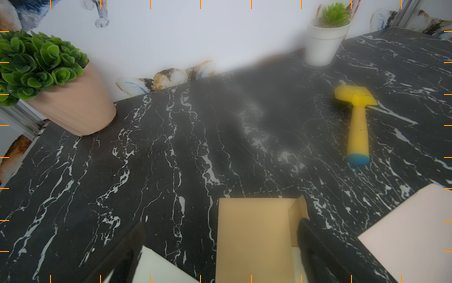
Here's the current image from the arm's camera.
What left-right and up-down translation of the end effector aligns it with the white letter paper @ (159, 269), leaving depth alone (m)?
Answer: 0.07 m to the left, then 0.13 m down
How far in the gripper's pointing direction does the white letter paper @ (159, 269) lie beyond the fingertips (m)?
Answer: 0.04 m
